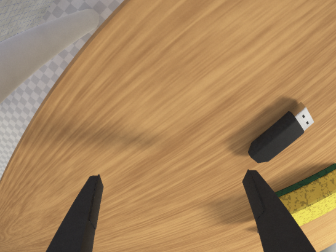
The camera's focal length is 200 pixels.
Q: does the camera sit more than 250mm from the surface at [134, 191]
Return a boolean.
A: False
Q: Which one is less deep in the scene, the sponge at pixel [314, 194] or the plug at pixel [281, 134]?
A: The plug.
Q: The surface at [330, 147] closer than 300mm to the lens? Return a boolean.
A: True
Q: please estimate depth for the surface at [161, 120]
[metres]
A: 0.109m.
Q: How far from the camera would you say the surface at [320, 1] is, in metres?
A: 0.067m.
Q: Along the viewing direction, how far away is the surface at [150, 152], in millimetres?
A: 123mm.
